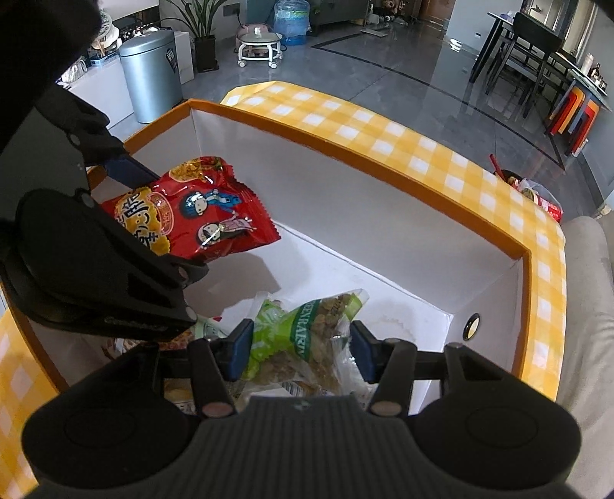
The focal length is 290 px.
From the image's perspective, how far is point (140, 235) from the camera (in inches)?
6.27

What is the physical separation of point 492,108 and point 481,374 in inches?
92.38

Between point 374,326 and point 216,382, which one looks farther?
point 374,326

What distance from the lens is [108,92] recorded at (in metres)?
0.922

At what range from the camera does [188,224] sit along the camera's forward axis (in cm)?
16.5

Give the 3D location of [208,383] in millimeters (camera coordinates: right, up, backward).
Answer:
(-25, -32, -67)

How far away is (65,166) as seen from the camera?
83 millimetres

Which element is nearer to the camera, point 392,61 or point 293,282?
point 293,282

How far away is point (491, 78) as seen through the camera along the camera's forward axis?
175.1cm

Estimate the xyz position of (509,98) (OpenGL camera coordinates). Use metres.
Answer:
(1.943, 1.517, -1.867)

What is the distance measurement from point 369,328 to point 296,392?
0.124 metres

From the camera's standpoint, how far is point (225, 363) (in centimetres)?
9.3

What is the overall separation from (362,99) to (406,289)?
4.405ft

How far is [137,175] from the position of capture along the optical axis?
0.529ft

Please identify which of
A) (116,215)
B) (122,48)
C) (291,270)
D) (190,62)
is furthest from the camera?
(190,62)

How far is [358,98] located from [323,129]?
112.7 cm

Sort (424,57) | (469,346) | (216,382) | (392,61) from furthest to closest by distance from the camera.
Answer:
(424,57), (392,61), (469,346), (216,382)

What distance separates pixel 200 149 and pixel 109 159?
13.0 centimetres

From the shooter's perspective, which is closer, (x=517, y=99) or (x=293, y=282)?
(x=293, y=282)

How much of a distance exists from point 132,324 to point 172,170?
12.9cm

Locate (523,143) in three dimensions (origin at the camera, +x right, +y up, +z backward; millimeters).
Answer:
(1463, 768, -1377)

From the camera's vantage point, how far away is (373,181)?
18.4cm

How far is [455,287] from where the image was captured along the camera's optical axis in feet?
0.695
